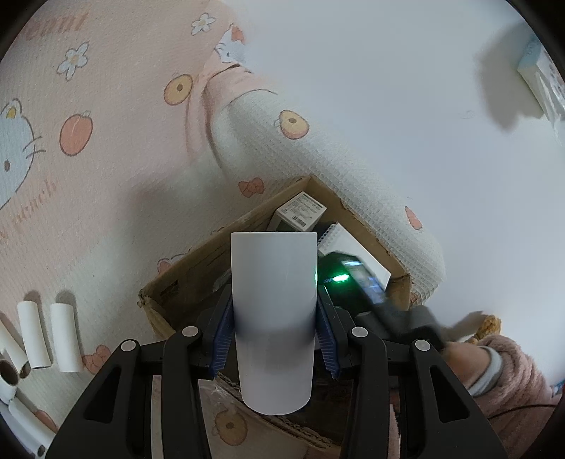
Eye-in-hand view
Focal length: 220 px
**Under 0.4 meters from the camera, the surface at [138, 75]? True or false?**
true

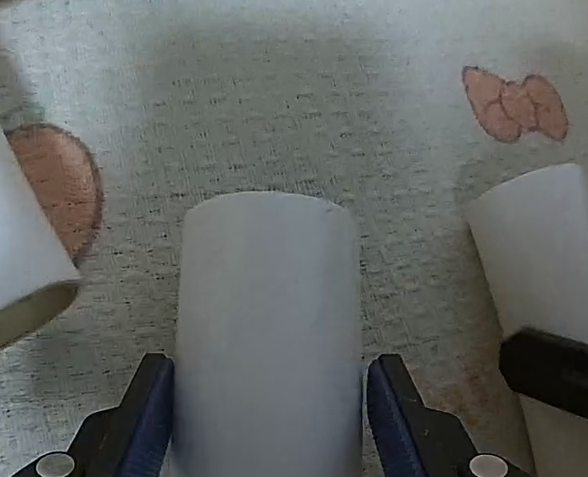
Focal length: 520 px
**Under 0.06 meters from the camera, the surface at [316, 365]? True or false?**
false

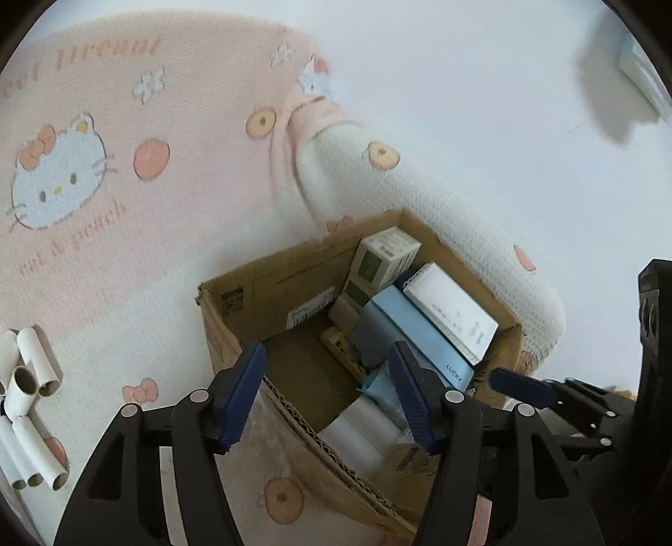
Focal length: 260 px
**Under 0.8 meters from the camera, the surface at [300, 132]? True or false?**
true

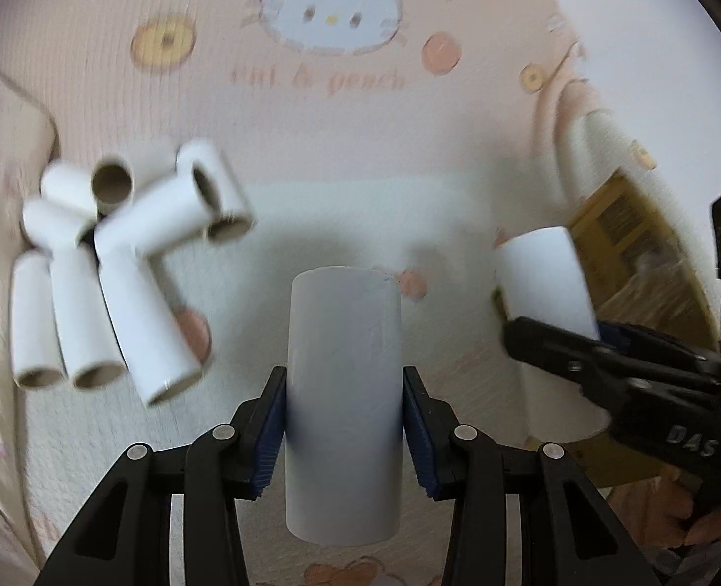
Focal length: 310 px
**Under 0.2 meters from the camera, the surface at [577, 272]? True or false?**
true

